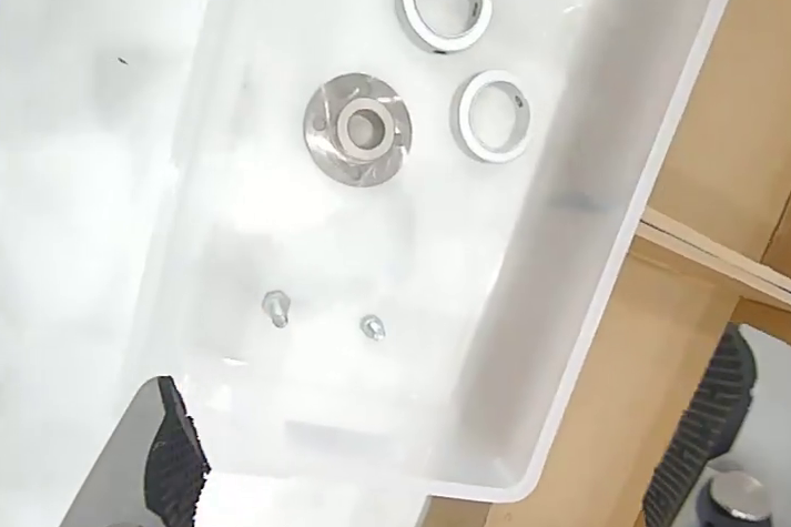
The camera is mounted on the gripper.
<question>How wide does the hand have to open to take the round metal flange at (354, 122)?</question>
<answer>Width-wise, the round metal flange at (354, 122) comes in at 5.5 cm.</answer>
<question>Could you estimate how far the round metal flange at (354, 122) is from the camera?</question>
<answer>The round metal flange at (354, 122) lies at roughly 26.8 cm from the camera.</answer>
